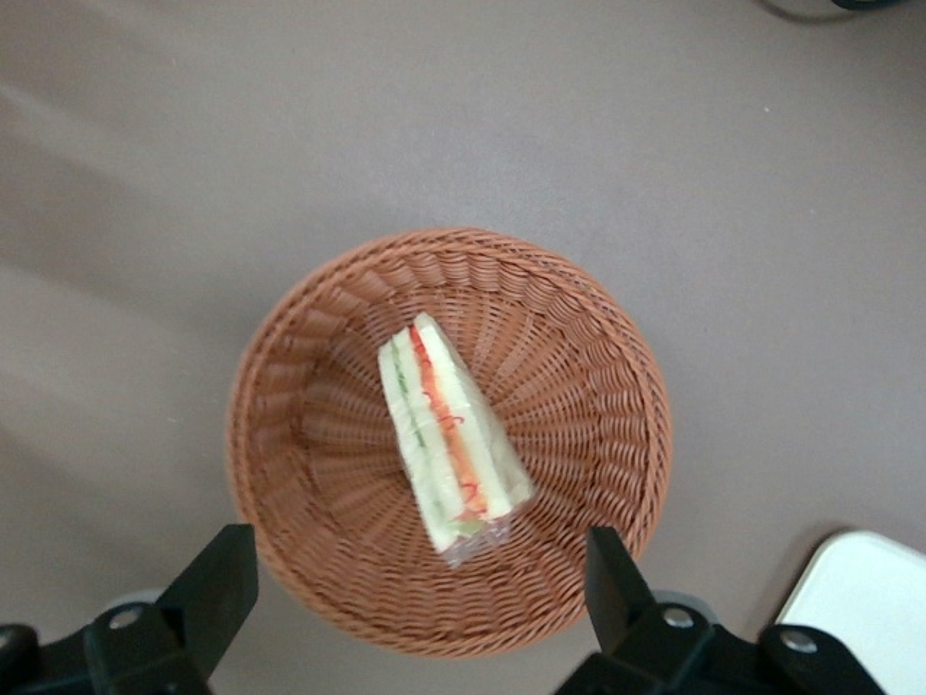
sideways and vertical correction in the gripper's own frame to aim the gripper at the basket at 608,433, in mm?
It's 115 mm right and 43 mm down.

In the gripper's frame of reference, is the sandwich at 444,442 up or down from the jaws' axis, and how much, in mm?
The gripper should go 24 mm down.

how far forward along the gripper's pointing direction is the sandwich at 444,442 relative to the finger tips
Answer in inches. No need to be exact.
Roughly 6 in.

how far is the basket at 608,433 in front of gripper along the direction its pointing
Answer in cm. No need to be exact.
23 cm.

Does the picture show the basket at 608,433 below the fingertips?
No.

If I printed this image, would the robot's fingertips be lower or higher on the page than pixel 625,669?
In the image, the robot's fingertips appear higher than pixel 625,669.

